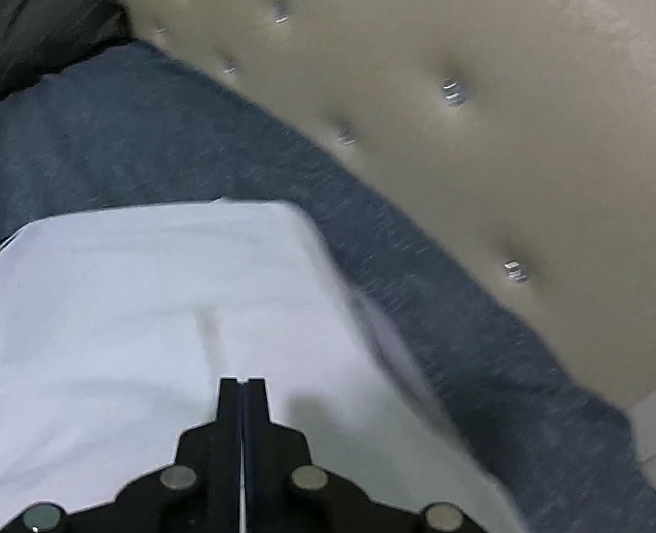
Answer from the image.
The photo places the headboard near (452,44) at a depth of 25.7 centimetres.
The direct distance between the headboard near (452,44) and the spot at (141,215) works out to 23.8 centimetres.
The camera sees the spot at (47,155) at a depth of 44.4 centimetres.
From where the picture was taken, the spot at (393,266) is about 34.0 centimetres away.
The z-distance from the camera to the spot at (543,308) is 30.1 centimetres.
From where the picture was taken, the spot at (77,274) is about 22.7 centimetres away.
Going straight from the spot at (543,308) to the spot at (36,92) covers 72.7 centimetres.
